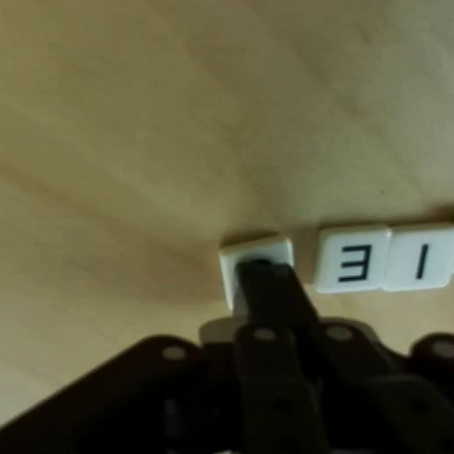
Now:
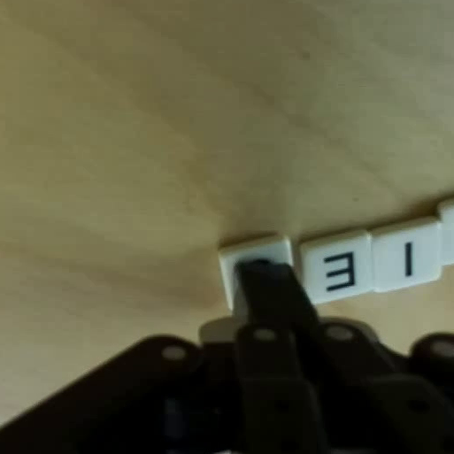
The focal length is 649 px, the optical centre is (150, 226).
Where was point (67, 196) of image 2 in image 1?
[102, 139]
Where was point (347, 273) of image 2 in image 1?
[361, 265]
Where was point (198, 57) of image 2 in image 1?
[263, 18]
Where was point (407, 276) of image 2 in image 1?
[417, 279]
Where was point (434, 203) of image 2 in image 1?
out of view
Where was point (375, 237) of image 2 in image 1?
[395, 234]
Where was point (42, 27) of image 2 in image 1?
out of view
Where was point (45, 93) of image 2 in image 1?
[103, 25]
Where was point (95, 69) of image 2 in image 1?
[158, 10]
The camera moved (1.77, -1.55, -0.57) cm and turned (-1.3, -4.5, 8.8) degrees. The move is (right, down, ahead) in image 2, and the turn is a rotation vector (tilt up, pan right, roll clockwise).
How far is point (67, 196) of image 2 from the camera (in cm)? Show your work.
In image 1: (102, 139)
Lens distortion: small
Corrected for the turn = (102, 139) rotated by (1.3, 4.5, -8.8) degrees = (139, 129)
Disparity in x = 139 - 67 = 72 px
Pixels from centre = 139 - 150 = -11 px
Depth = (focal length * move right - pixels from centre * move ahead) / disparity = (649 * 1.77 - (-11) * (-0.57)) / 72 = (1148.73 - 6.27) / 72 = 1142.46 / 72 = 15.9 cm
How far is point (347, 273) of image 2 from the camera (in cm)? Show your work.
In image 1: (361, 265)
Lens distortion: small
Corrected for the turn = (361, 265) rotated by (1.3, 4.5, -8.8) degrees = (421, 214)
Disparity in x = 421 - 347 = 74 px
Pixels from centre = 421 - 150 = 271 px
Depth = (focal length * move right - pixels from centre * move ahead) / disparity = (649 * 1.77 - 271 * (-0.57)) / 74 = (1148.73 - (-154.47)) / 74 = 1303.2 / 74 = 17.6 cm
